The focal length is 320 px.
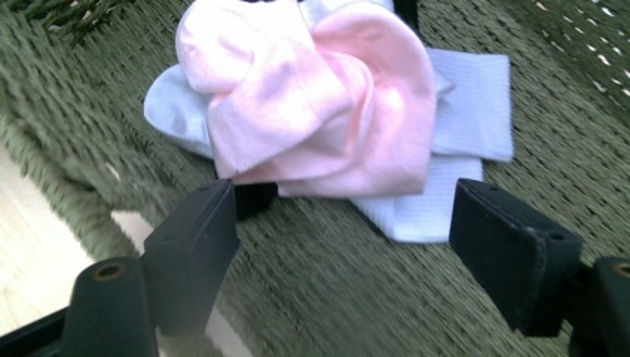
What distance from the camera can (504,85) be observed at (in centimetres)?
20.0

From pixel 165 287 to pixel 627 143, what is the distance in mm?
275

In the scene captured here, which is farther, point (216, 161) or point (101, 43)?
point (101, 43)

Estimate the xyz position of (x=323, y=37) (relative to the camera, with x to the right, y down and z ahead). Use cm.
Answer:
(0.4, -6.7, 15.5)

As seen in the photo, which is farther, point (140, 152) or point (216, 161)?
point (140, 152)

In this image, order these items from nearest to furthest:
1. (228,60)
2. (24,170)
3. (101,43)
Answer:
(24,170) < (228,60) < (101,43)

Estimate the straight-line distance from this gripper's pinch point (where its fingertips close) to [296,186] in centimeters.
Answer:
7.3

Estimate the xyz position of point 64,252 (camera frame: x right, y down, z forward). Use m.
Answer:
(-0.170, 0.050, 0.218)

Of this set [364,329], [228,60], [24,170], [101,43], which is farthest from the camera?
[101,43]

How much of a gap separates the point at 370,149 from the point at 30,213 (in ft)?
0.771

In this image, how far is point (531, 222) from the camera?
0.072 metres

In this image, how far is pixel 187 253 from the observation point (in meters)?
0.066

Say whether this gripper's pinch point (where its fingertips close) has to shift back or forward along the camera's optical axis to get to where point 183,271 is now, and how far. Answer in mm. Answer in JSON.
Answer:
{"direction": "back", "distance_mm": 46}

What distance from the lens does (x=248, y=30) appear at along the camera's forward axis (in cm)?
14.5

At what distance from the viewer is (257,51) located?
14.3cm

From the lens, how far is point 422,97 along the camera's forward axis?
148mm

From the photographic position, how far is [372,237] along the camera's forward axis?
0.678 feet

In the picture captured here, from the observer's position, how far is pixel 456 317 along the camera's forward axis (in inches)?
7.89

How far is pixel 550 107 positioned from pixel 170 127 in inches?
9.36

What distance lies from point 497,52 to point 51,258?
33.0 cm

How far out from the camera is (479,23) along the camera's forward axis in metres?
0.215

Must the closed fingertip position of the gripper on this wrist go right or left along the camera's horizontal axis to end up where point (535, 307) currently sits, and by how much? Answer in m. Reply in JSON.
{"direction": "right", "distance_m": 0.038}

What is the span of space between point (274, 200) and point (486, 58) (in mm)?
163

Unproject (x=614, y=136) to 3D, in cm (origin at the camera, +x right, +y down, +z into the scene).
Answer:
(19.3, -2.7, 20.7)

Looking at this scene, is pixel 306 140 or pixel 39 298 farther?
pixel 39 298

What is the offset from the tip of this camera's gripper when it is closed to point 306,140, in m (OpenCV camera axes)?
(-0.013, -0.025, 0.046)

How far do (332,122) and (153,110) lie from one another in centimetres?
10.3
